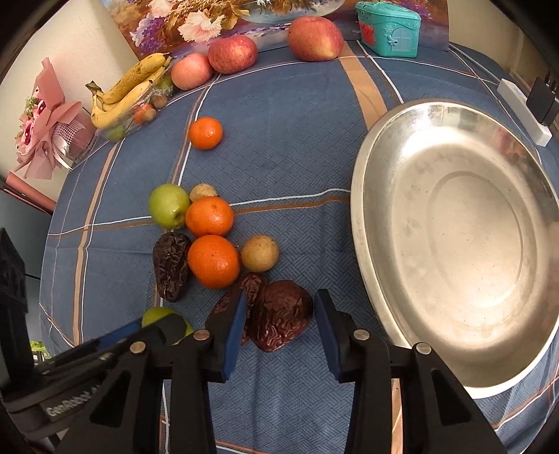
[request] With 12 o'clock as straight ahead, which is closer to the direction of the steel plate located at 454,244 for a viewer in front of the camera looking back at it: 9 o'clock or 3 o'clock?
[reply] 9 o'clock
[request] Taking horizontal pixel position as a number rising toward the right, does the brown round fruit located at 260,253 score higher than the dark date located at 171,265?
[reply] Yes
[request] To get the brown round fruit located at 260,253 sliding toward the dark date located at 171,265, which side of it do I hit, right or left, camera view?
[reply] Right
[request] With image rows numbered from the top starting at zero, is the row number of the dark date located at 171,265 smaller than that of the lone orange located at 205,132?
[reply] No
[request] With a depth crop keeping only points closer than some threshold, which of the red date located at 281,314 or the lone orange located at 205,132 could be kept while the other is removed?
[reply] The red date
